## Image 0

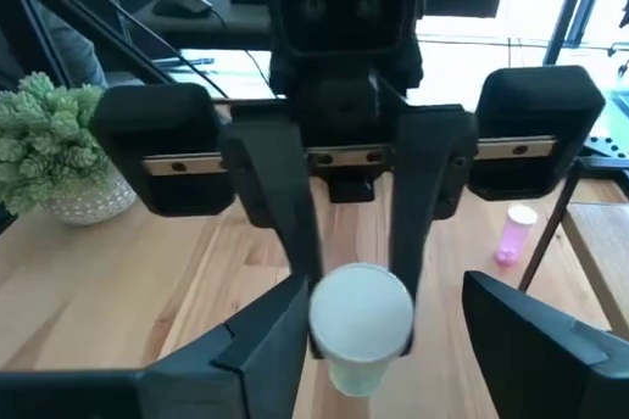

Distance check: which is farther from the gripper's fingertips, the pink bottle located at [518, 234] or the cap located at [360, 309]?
The pink bottle.
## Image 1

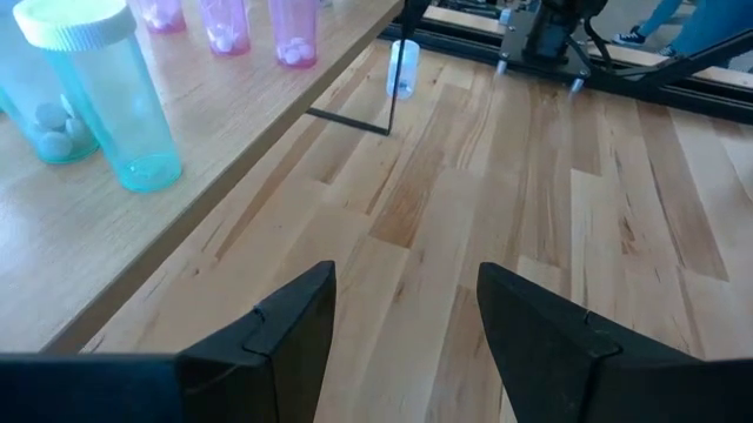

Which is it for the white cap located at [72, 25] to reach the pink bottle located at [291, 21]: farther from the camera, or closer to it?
Farther.
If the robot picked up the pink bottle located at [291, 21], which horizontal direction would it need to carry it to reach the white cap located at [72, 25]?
Left.
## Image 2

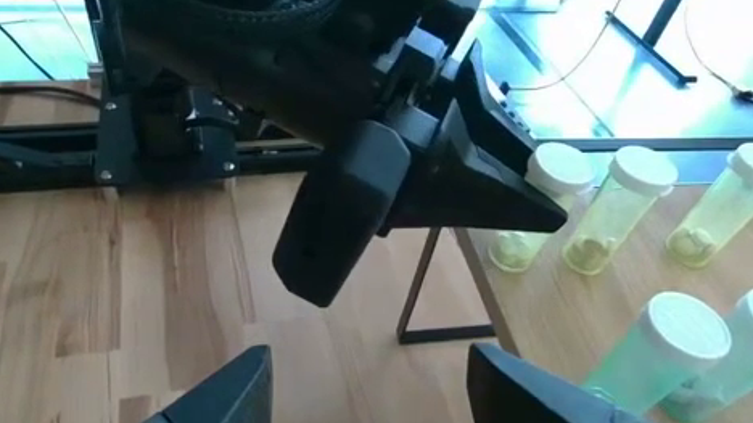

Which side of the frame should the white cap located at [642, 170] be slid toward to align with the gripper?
Left.
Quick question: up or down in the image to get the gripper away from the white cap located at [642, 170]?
Down.
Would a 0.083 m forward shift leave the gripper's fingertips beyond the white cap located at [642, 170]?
No.
